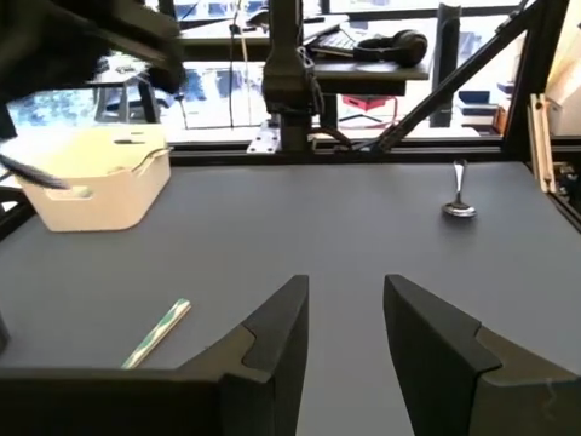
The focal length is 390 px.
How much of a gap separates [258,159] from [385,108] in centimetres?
282.8

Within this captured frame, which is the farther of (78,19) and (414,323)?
(78,19)

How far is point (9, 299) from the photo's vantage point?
1.351ft

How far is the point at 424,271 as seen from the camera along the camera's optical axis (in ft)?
1.33

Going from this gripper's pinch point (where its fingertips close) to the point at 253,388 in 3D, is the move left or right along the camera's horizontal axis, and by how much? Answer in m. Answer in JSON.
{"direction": "left", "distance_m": 0.020}

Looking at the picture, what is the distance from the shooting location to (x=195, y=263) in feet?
1.46

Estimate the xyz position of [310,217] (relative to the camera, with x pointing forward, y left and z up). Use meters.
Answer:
(0.513, -0.027, 0.001)

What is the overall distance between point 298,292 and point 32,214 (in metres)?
0.60

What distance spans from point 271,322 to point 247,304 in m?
0.32

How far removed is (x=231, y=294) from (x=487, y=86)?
3.51 m

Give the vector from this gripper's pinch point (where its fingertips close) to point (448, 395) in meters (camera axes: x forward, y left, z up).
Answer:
(-0.043, -0.012, -0.011)

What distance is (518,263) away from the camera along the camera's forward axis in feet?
1.34

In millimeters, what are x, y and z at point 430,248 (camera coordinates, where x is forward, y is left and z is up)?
(438, -159, -35)

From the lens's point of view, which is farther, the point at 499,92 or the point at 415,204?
the point at 499,92

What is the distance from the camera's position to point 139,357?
332 mm

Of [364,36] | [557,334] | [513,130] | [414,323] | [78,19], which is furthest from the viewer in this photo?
[364,36]

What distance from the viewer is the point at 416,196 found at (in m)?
0.54

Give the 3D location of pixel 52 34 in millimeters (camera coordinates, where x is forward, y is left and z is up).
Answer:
(235, 139, 107)

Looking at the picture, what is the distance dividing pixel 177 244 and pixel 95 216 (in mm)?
113

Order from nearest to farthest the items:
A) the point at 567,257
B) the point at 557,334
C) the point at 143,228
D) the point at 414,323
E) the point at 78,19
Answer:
the point at 414,323
the point at 78,19
the point at 557,334
the point at 567,257
the point at 143,228

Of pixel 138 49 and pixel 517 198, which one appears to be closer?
pixel 138 49

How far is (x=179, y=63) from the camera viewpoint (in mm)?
254

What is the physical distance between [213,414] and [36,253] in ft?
1.75

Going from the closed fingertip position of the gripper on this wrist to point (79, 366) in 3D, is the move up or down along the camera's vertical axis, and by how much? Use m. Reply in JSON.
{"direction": "down", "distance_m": 0.104}

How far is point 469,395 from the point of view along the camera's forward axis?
0.194ft

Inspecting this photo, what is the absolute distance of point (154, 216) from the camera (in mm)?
540

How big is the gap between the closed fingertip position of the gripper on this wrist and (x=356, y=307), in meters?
0.27
